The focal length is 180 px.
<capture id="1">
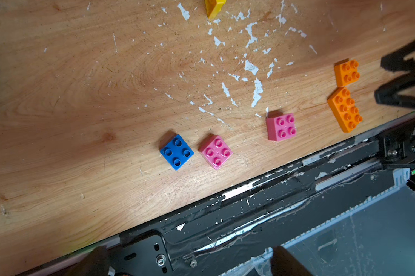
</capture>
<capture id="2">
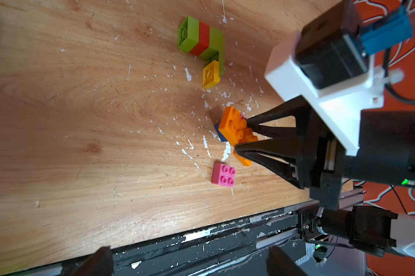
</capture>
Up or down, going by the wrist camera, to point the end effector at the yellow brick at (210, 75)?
Up
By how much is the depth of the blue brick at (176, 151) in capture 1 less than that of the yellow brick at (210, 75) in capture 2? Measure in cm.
6.6 centimetres
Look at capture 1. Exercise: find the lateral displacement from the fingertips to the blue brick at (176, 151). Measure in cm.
1.4 centimetres to the left
